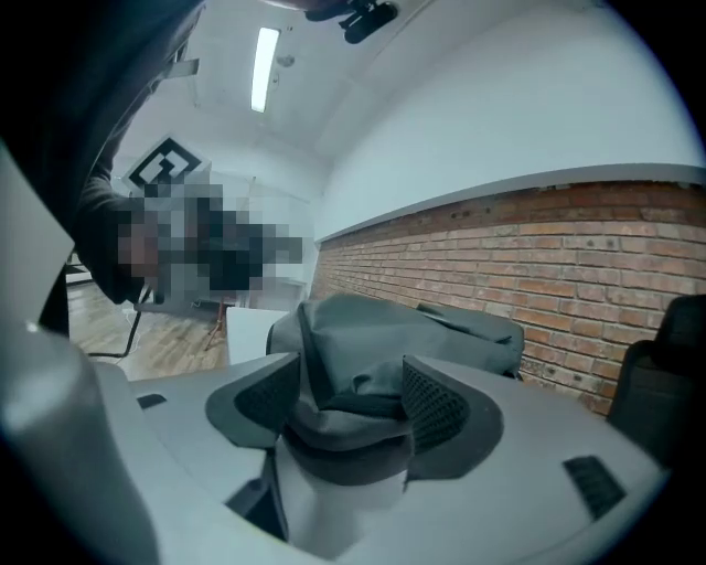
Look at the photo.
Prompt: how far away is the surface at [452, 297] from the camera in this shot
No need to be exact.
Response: about 0.8 m

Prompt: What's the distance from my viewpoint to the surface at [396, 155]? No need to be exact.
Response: about 1.3 m

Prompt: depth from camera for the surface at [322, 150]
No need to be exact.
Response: about 2.8 m

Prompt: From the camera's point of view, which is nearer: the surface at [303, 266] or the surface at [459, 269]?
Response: the surface at [459, 269]

